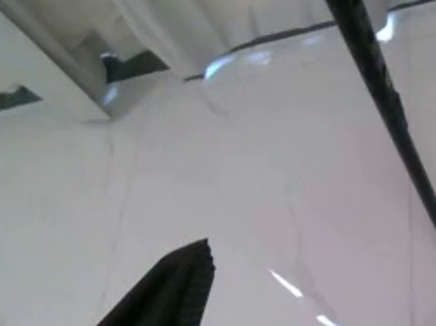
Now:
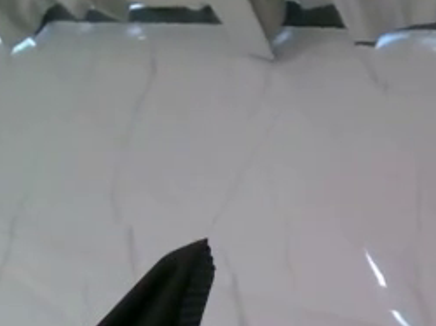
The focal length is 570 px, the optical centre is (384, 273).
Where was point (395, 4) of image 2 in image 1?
[209, 32]
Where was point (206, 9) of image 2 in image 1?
[22, 89]
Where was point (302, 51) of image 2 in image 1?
[135, 102]
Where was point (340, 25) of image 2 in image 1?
[163, 66]
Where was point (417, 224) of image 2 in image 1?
[297, 233]
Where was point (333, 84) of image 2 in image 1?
[176, 125]
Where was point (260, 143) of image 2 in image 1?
[123, 205]
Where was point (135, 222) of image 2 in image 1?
[22, 323]
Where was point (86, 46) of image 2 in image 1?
out of view
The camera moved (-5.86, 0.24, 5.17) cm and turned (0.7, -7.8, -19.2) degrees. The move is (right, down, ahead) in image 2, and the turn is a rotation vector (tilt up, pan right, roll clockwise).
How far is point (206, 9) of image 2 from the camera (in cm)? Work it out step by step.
In image 1: (22, 89)
Lens distortion: too large to triangulate
Estimated depth ~ 186.8 cm
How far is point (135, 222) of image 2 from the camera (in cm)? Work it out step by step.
In image 1: (22, 323)
Lens distortion: too large to triangulate
Estimated depth ~ 152.1 cm
